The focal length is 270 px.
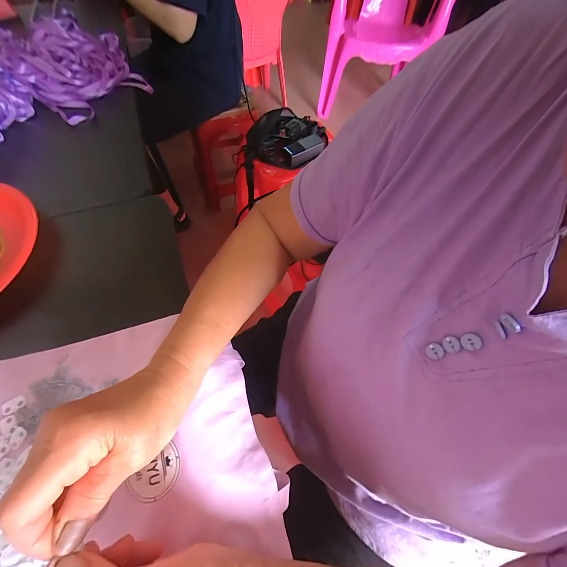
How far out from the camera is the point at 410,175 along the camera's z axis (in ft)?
0.666

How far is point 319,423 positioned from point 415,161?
1.109ft

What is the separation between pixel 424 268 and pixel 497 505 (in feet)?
0.523

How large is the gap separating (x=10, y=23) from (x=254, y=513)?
1.092 metres

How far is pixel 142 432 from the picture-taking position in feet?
0.572

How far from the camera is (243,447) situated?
0.257 metres

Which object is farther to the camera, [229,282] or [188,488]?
[229,282]

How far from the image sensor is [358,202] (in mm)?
246

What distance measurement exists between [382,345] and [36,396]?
0.330 metres

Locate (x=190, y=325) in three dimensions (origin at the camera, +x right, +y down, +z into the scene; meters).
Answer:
(-0.085, 0.039, 0.247)

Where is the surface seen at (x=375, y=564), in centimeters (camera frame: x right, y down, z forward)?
(11.3, 34.3, 32.7)

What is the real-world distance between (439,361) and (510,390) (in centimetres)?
4.3

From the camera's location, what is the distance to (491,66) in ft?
0.537

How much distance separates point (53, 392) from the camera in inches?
10.19

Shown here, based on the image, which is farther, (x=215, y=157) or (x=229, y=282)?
(x=215, y=157)

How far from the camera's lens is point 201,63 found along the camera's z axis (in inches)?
27.91

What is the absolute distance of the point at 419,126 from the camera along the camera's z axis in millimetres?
192

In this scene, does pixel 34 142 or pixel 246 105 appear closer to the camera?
pixel 34 142

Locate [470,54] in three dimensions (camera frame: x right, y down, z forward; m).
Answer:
(0.119, -0.146, 0.170)

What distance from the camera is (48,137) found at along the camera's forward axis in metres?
0.458

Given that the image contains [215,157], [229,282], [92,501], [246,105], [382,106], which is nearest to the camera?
[92,501]

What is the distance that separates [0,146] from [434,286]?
2.165 feet

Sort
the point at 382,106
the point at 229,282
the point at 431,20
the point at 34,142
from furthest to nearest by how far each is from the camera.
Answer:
the point at 431,20 → the point at 34,142 → the point at 229,282 → the point at 382,106
